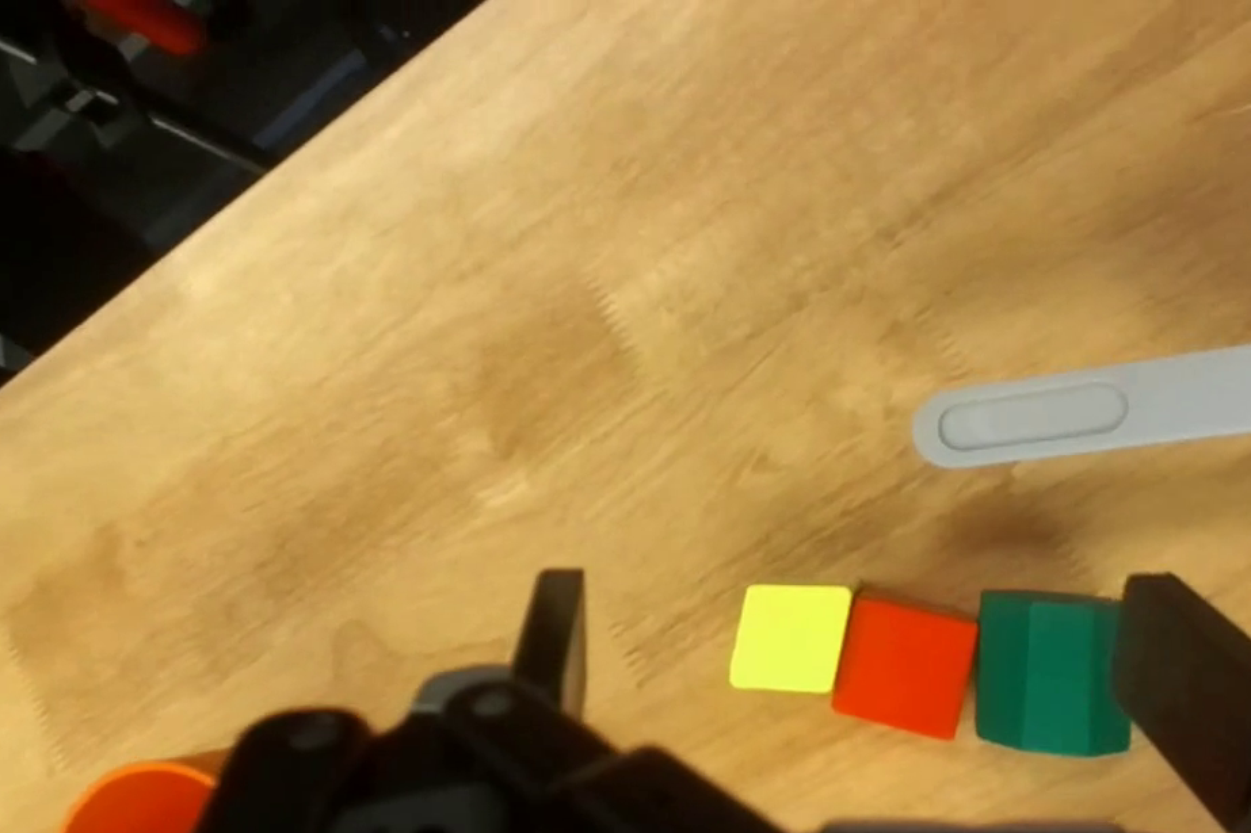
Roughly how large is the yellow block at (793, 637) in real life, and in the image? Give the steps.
Physical size ≈ 2.9 cm
Edge pixels: (736, 634), (842, 640)
Apparent size = √((842 - 736)² + (640 - 634)²) = 106 px
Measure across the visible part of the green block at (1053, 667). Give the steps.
Physical size ≈ 4.0 cm
Edge pixels: (1053, 593), (1053, 753)
Apparent size = 753 - 593 = 160 px
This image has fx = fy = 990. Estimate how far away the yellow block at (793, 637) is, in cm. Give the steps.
Depth = focal length × physical size / apparent size = 990 × 2.9 / 106 = 27.1 cm
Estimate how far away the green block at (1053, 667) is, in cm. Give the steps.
Depth = focal length × physical size / apparent size = 990 × 4.0 / 160 = 24.8 cm
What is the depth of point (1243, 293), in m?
0.27
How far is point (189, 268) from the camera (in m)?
0.36
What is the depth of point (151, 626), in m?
0.36
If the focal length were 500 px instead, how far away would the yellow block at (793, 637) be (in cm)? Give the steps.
Depth = focal length × physical size / apparent size = 500 × 2.9 / 106 = 13.7 cm
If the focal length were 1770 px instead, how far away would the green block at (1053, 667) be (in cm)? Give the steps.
Depth = focal length × physical size / apparent size = 1770 × 4.0 / 160 = 44.2 cm
